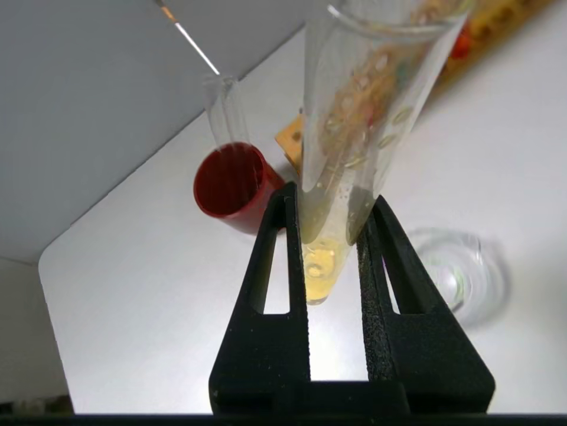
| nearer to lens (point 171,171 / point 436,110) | Point 436,110. |
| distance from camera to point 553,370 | 30.2 cm. |
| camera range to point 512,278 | 33.5 cm. |
